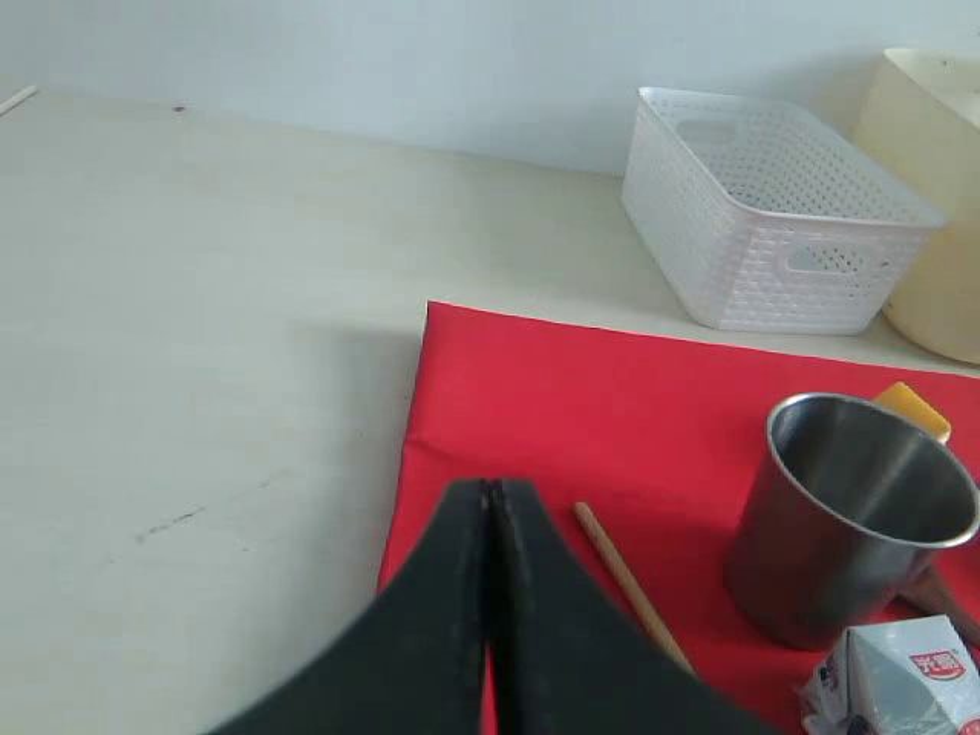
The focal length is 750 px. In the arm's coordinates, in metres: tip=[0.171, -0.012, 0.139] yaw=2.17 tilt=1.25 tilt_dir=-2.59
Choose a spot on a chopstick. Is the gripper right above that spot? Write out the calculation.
Chopstick: pixel (628, 581)
Going straight down, the gripper lands: below the image
Gap right in the image ≈ 0.081 m
Gap up in the image ≈ 0.106 m
Image right, in the arm's axes = (cos(yaw), sin(yaw)) = (cos(2.17), sin(2.17)) = (-0.564, 0.826)
Image up, in the arm's axes = (-sin(yaw), cos(yaw)) = (-0.826, -0.564)
Move = gap right × image right + gap up × image up = 0.081 × (-0.564, 0.826) + 0.106 × (-0.826, -0.564) = (-0.133, 0.007) m
Goal = tip + move = (0.171, -0.012) + (-0.133, 0.007) = (0.038, -0.005) m
Length of the move = √((-0.133)² + 0.007²) = 0.133 m
Lined up (within 0.02 m)? 0.133 ≥ 0.02, so no
